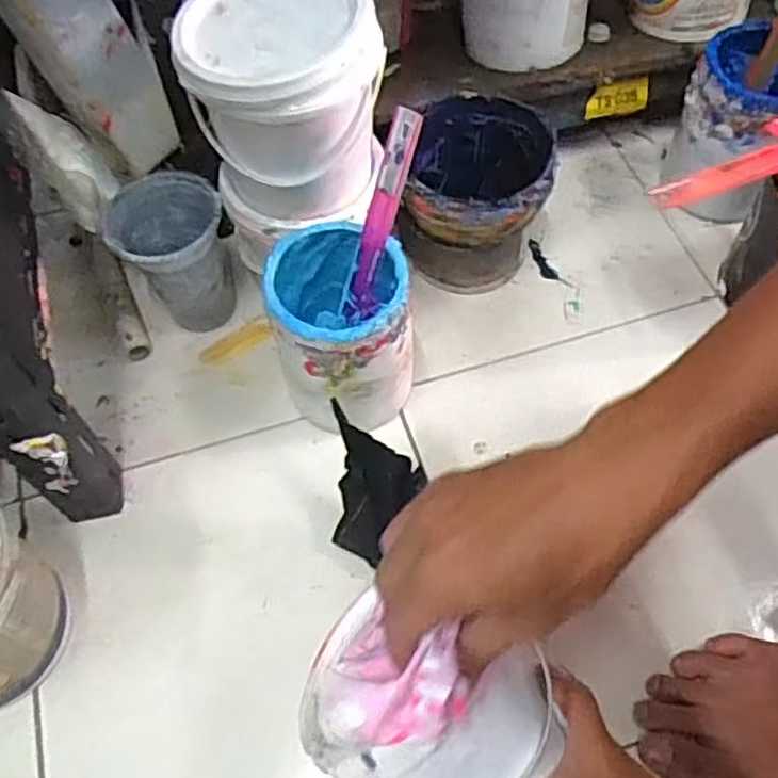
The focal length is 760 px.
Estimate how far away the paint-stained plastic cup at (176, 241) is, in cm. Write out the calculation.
Endpoints: (187, 171), (187, 330)
Physical size ≈ 12.8 cm
Size in pixels = 330 - 171 = 159 px
Distance = focal length * physical size / size in pixels = 760 * 12.8 / 159 = 61.2 cm
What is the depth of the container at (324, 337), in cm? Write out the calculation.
Endpoints: (336, 220), (334, 434)
Physical size ≈ 15.9 cm
Size in pixels = sqrt((336 - 334)^2 + (434 - 220)^2) = 214 px
Distance = focal length * physical size / size in pixels = 760 * 15.9 / 214 = 56.5 cm
